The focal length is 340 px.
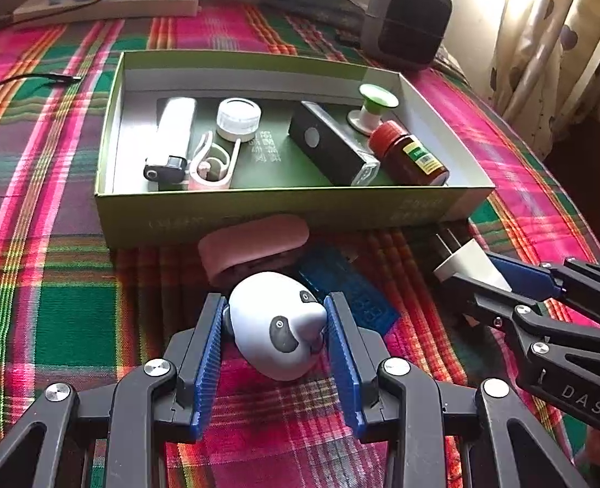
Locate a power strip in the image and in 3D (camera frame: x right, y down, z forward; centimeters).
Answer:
(109, 4), at (-23.1, -29.1, 28.9)

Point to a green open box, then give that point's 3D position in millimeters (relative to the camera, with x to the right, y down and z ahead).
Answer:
(347, 209), at (24, -17, 169)

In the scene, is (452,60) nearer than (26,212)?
No

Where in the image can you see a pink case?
[254,243]

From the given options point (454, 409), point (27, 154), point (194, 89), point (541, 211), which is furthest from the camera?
point (541, 211)

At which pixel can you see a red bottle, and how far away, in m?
[408, 158], 0.208 m

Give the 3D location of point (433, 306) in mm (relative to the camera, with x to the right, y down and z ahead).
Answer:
(75, 35, 177)

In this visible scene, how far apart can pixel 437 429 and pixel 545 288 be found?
0.146 meters

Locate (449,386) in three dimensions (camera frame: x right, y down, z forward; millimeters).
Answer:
(39, 37, 76)

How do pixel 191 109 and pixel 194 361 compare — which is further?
pixel 191 109

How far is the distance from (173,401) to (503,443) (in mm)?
74

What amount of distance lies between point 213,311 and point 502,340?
170 mm

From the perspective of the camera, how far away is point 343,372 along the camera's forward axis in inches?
3.41

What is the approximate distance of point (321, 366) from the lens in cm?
14.0

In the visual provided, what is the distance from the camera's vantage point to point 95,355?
4.42 inches

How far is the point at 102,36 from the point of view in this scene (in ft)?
0.880

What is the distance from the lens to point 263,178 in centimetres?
19.3

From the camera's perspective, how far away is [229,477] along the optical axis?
0.334 feet

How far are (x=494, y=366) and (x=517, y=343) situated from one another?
5.7 cm

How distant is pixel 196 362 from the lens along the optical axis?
8.1 centimetres

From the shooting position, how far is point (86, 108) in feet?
0.626
